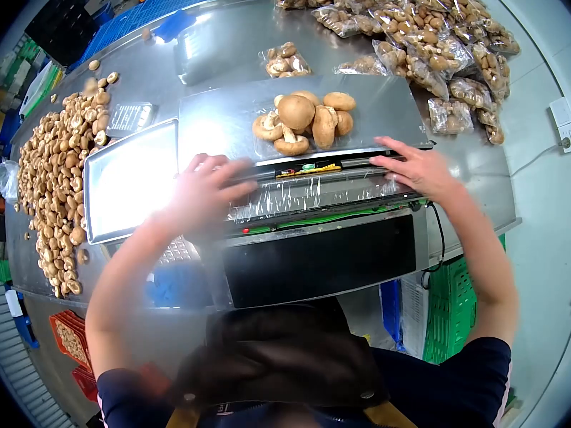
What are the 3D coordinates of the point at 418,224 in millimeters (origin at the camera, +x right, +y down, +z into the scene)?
(280, 24, 406)

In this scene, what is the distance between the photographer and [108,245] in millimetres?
438

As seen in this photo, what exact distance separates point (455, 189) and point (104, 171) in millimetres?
751

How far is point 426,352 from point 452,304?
33.1 centimetres

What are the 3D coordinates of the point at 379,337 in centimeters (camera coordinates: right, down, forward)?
(63.7, 86.2, 124.2)

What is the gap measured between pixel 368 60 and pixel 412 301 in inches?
40.25

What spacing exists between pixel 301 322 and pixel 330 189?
24.4cm

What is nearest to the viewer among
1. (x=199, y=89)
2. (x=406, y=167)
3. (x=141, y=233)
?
(x=141, y=233)

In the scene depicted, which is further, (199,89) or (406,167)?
(199,89)

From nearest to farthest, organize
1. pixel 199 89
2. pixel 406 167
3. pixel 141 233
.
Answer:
pixel 141 233, pixel 406 167, pixel 199 89

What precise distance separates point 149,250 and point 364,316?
1337mm

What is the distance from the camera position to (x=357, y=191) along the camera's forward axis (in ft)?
1.16

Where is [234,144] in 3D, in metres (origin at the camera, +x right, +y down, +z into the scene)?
(-0.088, -0.118, 0.358)

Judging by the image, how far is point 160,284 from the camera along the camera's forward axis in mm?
489

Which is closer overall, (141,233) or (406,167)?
(141,233)

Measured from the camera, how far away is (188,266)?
47.2 cm

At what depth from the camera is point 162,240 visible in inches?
10.75

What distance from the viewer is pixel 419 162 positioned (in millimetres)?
293

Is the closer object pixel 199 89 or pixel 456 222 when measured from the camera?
pixel 456 222

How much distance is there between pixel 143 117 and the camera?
502 mm

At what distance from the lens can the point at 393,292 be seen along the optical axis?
104.0 cm

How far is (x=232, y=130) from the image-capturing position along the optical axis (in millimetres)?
360

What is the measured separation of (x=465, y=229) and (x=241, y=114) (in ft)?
1.41
